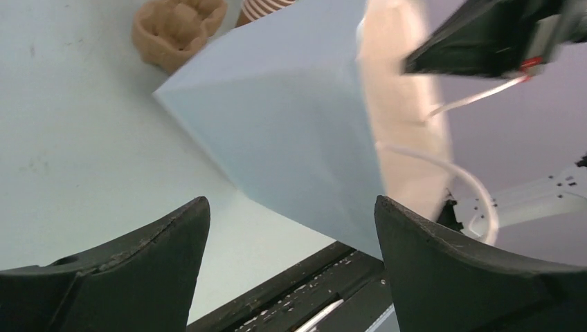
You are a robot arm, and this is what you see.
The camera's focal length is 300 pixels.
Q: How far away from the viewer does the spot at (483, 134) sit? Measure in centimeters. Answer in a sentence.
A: From the viewpoint of this photo, the spot at (483, 134) is 78.1 centimeters away.
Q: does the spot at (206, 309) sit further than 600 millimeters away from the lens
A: No.
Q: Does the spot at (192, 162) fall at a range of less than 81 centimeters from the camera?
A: Yes.
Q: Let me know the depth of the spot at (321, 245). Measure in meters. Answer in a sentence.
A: The distance from the camera to the spot at (321, 245) is 0.543 meters.
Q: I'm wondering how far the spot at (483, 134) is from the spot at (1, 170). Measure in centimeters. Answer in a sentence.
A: The vector from the spot at (1, 170) to the spot at (483, 134) has a length of 95.1 centimeters.
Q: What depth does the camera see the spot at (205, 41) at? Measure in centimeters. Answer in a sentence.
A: The camera is separated from the spot at (205, 41) by 51.2 centimeters.
